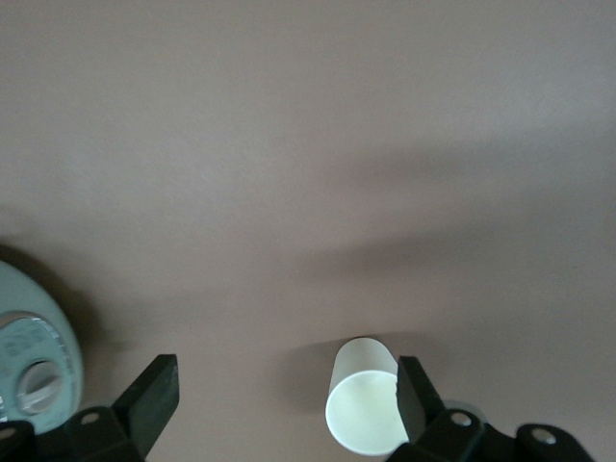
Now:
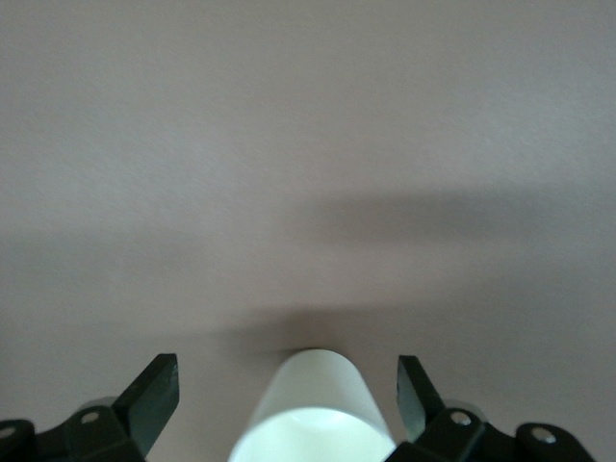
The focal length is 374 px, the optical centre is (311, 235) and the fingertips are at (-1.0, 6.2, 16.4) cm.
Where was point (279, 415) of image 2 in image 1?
[341, 382]
